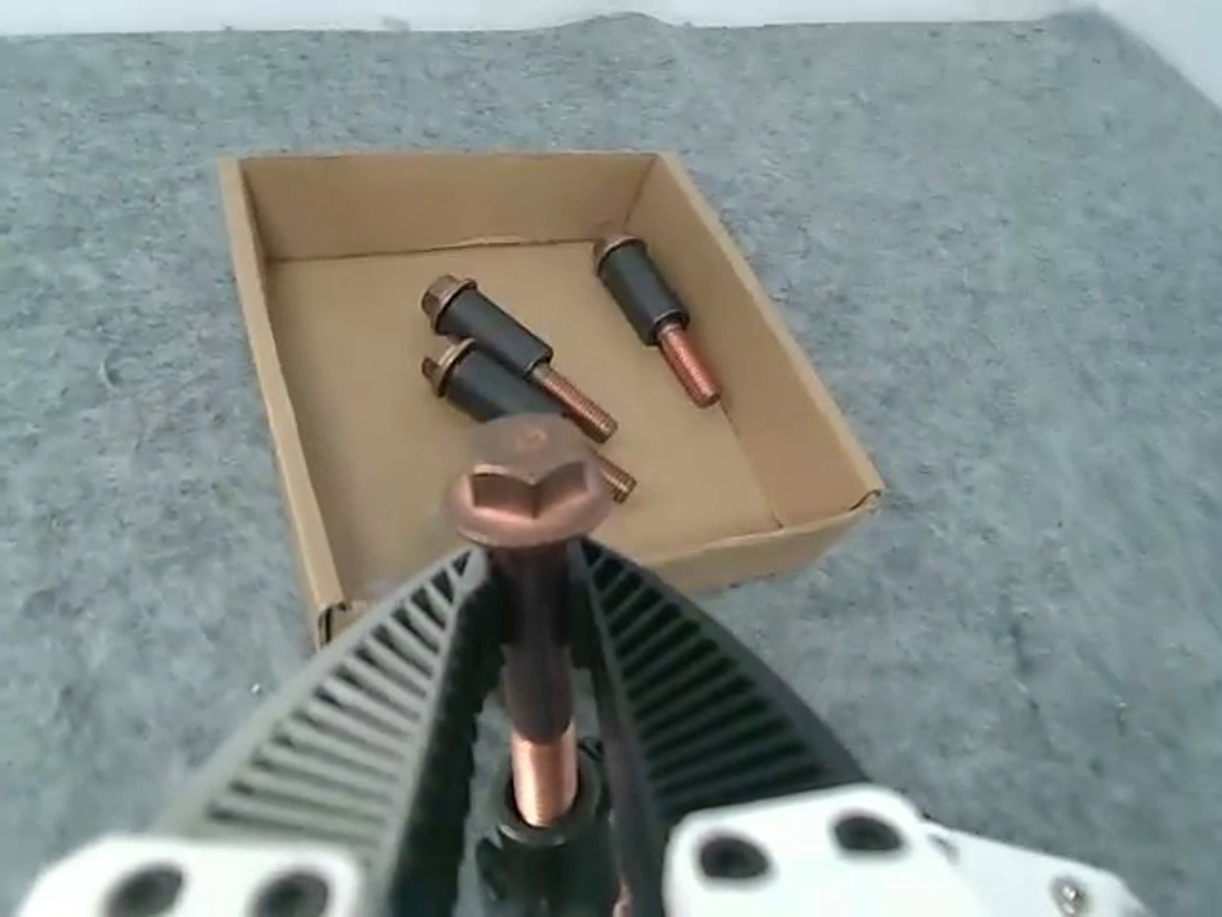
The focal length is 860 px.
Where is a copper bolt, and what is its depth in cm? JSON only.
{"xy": [676, 348], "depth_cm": 36.6}
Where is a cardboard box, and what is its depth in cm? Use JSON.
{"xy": [753, 482], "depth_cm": 35.6}
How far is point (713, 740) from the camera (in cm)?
8.9
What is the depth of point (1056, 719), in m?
0.32
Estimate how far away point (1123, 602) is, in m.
0.35
